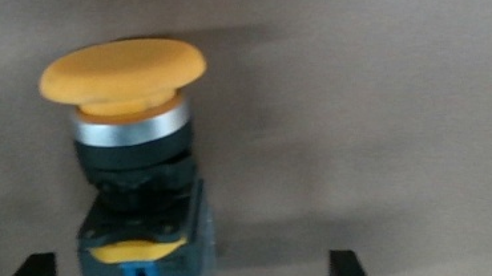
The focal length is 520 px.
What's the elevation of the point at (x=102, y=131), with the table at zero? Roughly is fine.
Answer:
approximately 1 in
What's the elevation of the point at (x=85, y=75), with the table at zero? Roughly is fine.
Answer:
approximately 1 in
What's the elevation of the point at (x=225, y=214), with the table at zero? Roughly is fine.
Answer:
approximately 0 in
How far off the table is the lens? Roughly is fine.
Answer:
approximately 5 in
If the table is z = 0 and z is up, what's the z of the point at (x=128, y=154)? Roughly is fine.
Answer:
approximately 1 in
